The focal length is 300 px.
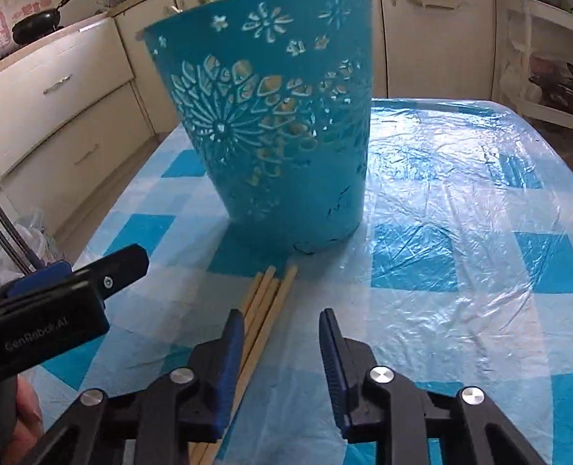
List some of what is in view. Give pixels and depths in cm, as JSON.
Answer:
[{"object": "checked table", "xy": [480, 260], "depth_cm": 16.9}, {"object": "teal cut-out basket", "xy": [278, 122], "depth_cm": 12.8}]

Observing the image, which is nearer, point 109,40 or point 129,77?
point 109,40

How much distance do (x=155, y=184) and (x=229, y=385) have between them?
267 millimetres

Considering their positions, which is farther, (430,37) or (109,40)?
(109,40)

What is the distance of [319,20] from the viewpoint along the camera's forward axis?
0.323 ft

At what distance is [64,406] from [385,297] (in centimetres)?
21.7

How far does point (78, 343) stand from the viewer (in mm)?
82

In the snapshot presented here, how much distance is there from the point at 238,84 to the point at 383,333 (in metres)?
0.140

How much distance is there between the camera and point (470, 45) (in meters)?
0.668

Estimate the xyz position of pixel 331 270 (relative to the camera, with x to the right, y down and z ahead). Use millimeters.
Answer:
(28, 23, 187)

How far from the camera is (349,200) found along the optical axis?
0.595ft

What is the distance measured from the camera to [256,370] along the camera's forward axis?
5.75 inches

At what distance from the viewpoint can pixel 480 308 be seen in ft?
0.474

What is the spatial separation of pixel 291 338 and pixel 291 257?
0.194 feet

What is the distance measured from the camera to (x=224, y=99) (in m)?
0.120

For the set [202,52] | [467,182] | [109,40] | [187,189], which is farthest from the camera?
[109,40]

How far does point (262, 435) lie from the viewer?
11.9 cm

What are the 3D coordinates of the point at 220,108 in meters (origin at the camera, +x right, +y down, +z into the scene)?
(-0.029, -0.055, 0.125)
